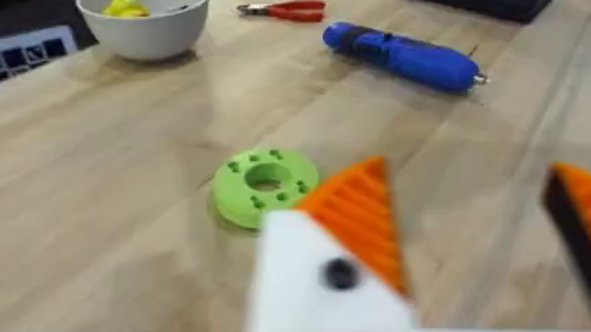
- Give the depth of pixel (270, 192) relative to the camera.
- 40.7 centimeters
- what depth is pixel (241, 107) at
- 55.4 centimeters
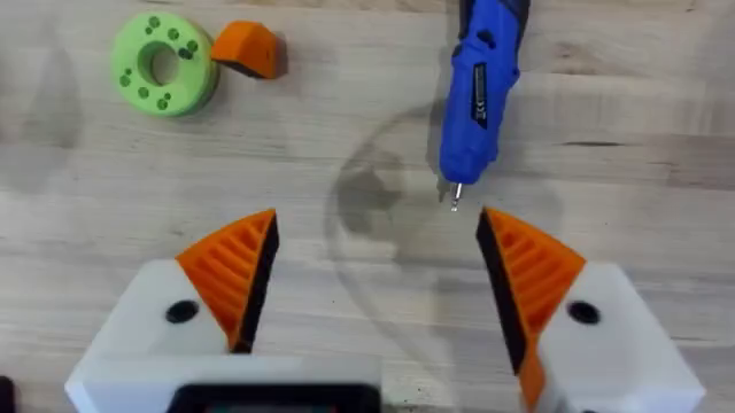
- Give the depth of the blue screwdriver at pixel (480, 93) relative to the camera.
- 32.6 centimeters
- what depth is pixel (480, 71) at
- 32.5 centimeters
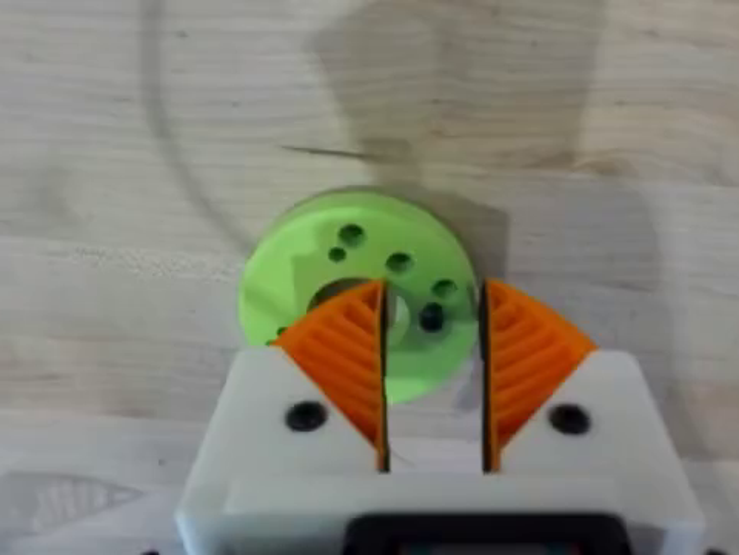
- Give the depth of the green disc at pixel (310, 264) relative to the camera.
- 19.9 centimeters
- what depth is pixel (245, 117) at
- 19.5 centimeters
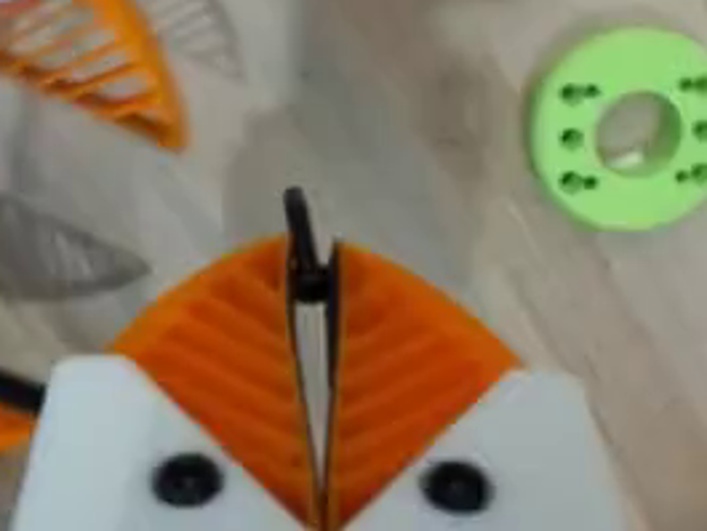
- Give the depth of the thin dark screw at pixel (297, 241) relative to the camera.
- 18.8 centimeters
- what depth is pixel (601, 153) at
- 44.4 centimeters
